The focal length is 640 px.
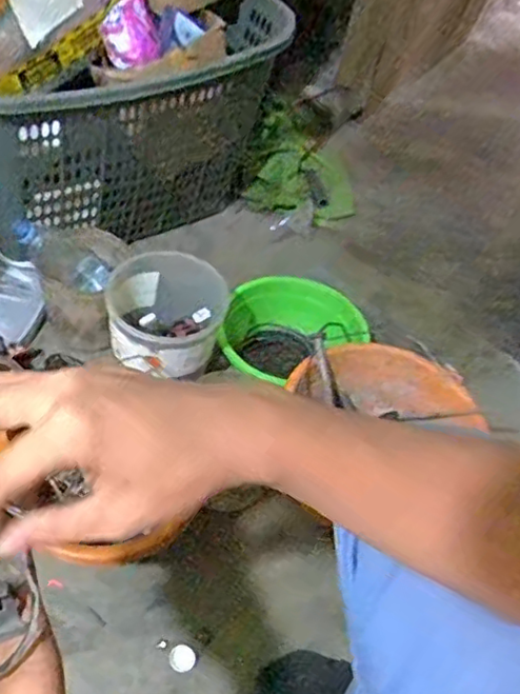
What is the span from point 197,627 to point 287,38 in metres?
0.909

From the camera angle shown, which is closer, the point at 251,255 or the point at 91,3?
the point at 91,3

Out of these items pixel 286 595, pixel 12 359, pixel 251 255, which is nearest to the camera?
pixel 286 595

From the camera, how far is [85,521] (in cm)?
28.1

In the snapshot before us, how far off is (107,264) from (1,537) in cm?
80.0

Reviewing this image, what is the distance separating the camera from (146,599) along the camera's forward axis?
761 millimetres

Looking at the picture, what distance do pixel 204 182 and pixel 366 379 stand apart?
461 millimetres

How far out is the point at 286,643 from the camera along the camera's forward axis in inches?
30.14

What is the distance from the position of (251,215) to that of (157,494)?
1.017 metres

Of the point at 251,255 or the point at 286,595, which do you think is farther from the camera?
the point at 251,255

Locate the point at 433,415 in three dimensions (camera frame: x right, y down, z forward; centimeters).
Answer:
(21.9, 9.9, 91.9)

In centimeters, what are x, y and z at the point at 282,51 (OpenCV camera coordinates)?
(1.8, -45.9, 112.5)

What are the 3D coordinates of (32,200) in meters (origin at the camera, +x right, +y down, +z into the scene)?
(-0.352, -0.218, 0.966)

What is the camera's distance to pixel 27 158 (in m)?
0.915

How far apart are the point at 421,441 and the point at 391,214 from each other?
1.011 m

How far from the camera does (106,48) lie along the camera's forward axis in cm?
99.7

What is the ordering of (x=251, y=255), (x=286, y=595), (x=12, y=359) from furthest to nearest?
1. (x=251, y=255)
2. (x=12, y=359)
3. (x=286, y=595)

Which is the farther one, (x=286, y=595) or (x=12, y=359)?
(x=12, y=359)

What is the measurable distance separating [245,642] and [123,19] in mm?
864

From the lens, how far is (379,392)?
0.937 m

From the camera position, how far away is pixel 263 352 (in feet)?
3.575

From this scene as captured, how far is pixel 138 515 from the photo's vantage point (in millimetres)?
285

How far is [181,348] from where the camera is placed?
867 millimetres
